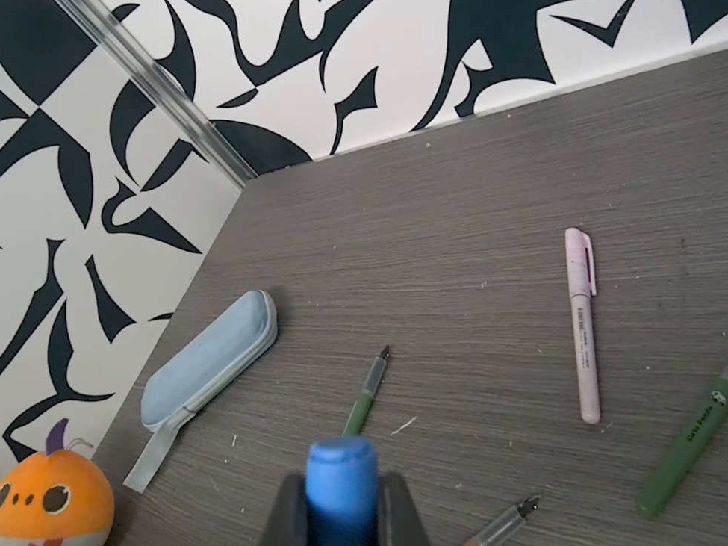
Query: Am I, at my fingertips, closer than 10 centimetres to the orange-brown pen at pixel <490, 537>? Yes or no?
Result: No.
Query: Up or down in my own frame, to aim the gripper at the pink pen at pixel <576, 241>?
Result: Down.
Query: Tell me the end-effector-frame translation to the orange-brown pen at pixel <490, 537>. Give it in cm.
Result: Right 8.2 centimetres, down 20.3 centimetres, forward 12.1 centimetres.
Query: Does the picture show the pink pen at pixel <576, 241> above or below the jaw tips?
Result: Above.
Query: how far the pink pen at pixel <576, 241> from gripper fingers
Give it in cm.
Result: 33.1 centimetres.
